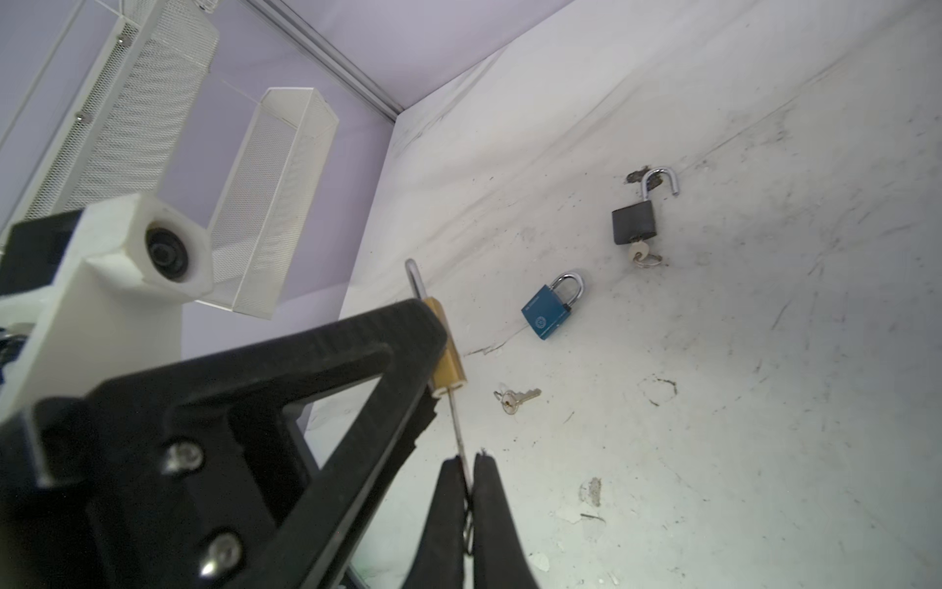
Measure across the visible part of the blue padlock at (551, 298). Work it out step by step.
True size ≈ 3.6 cm
Edges: (541, 288), (568, 315)
Size in the image = √((568 - 541)² + (315 - 288)²) = 38 px
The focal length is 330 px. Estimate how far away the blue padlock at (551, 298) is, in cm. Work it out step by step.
Distance from the camera = focal length · true size / size in the image = 330 · 3.6 / 38 = 31.3 cm
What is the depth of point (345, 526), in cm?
7.4
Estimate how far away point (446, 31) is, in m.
0.555
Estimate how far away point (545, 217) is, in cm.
35.9
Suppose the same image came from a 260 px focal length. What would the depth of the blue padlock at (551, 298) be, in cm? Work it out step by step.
Distance from the camera = focal length · true size / size in the image = 260 · 3.6 / 38 = 24.6 cm
